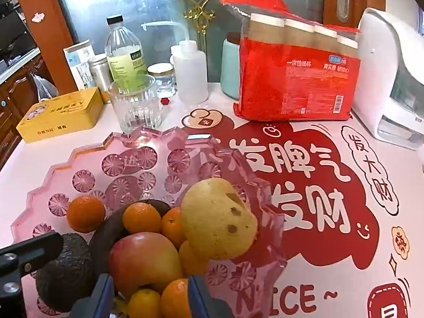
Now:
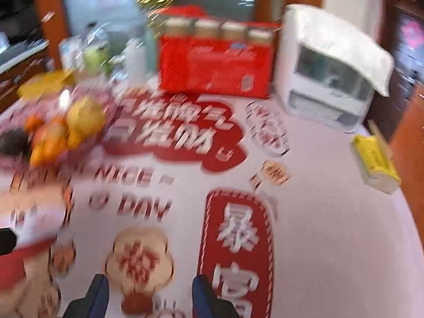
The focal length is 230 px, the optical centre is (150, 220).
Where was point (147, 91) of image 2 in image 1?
[223, 119]
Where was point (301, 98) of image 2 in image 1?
[388, 122]
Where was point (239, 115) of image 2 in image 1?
[346, 154]
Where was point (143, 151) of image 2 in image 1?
[288, 247]
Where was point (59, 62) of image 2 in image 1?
[69, 78]
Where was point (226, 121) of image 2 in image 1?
[341, 170]
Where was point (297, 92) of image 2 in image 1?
[388, 118]
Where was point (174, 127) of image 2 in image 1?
[300, 190]
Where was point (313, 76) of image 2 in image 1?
[402, 100]
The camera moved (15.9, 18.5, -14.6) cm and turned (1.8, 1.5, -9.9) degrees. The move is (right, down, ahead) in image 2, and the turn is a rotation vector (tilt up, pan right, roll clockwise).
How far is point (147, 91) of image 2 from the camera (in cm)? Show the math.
Same point in image 1: (223, 119)
Lens distortion: too large to triangulate
Estimated depth ≈ 52.9 cm
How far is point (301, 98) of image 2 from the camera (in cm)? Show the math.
Same point in image 1: (388, 122)
Lens distortion: too large to triangulate
Estimated depth ≈ 40.6 cm
